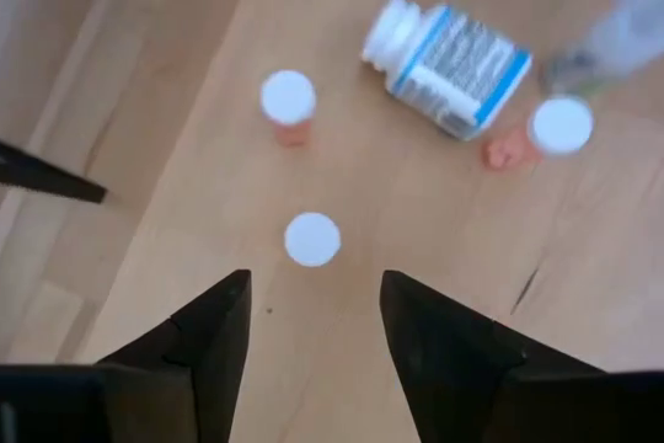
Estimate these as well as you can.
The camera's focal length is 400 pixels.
Say the white labelled bottle near column 449, row 53 is blown leftward. Does it drift toward the edge or the middle of the image?
Answer: The middle
If this image had been mistakenly mirrored left-to-right, on which side of the white labelled bottle near column 449, row 53 would the orange bottle near column 311, row 238 appear, right or left?
Answer: Right
In top-left-origin pixel coordinates, is the y of the white labelled bottle near column 449, row 53 minus the y of the orange bottle near column 311, row 238 positive or negative?
Answer: Negative
Plotting raw top-origin pixel (x, y) centers on a standard y-up chart, which point sits nearer the chart's bottom, the white labelled bottle near column 449, row 53 or the orange bottle near column 311, row 238?
Answer: The white labelled bottle
